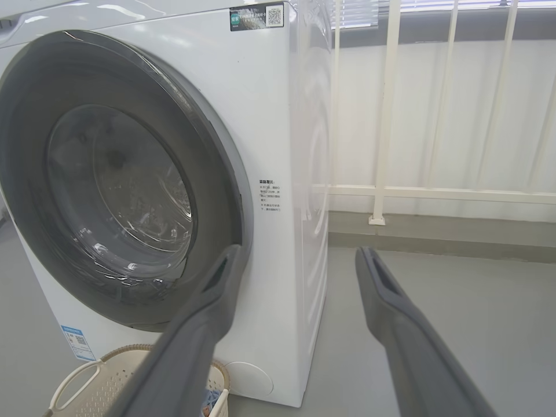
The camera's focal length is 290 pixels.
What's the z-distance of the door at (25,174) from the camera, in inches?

20.0 in

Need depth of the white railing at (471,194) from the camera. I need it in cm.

114.8 cm

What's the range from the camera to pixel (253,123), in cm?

38.1 cm

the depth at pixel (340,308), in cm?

86.4 cm

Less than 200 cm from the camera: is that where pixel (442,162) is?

yes

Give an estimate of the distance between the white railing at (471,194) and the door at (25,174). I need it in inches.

54.7 in

